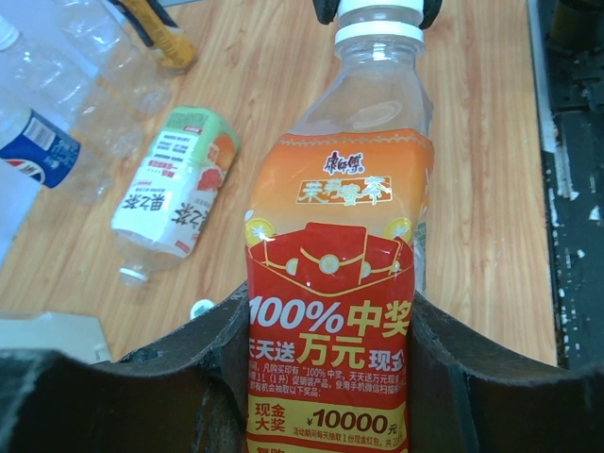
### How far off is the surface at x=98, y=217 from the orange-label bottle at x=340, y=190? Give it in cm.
About 57.0 cm, straight-line.

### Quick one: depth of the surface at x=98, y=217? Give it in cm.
That's 58.7 cm.

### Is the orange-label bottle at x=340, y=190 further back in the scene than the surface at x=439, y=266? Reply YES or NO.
NO

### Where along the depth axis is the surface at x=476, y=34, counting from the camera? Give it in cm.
I'd say 51.3 cm.

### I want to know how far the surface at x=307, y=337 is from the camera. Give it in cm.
Close to 9.4 cm.

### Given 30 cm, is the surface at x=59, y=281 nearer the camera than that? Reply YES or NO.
NO

